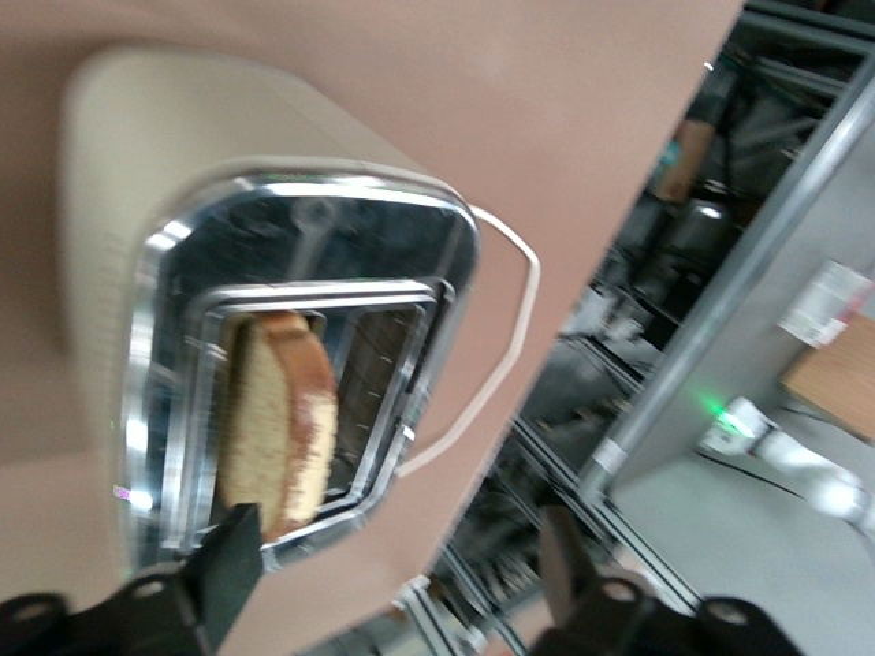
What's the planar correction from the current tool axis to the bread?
Left 4.8cm, up 2.4cm
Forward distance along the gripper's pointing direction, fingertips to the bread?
Approx. 3.5cm
